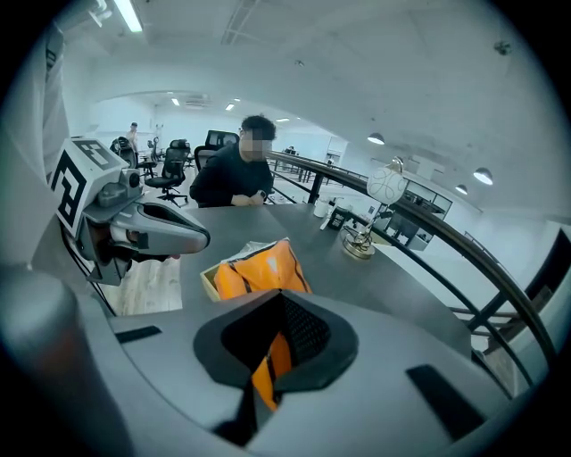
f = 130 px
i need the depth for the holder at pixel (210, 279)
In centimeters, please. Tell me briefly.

The holder at pixel (210, 279) sits 23.1 cm from the camera.

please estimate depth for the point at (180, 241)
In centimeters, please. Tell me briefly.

The estimated depth of the point at (180, 241) from the camera is 12.0 cm.

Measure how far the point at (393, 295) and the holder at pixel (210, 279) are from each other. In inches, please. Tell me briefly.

The distance of the point at (393, 295) from the holder at pixel (210, 279) is about 21.8 in.

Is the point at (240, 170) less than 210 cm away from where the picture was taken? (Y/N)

Y

